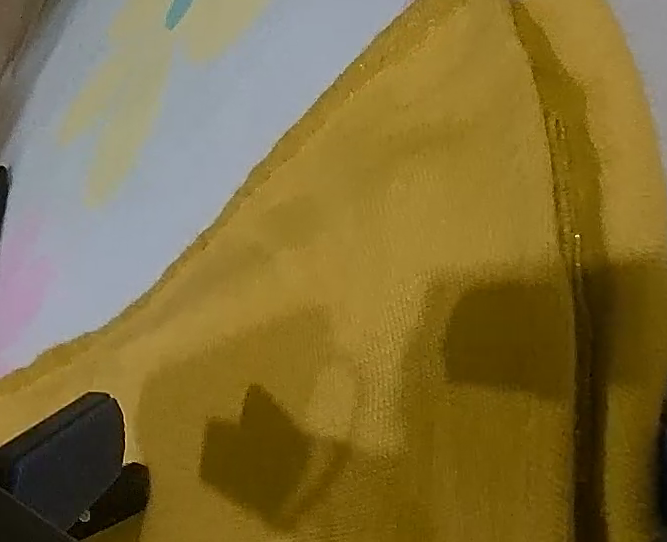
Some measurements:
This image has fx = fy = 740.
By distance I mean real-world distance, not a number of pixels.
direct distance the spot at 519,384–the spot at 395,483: 3.5 cm
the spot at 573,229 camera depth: 13.4 cm
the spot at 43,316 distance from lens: 45.8 cm
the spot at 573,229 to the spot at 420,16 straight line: 8.7 cm
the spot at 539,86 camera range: 15.1 cm
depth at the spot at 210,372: 21.9 cm
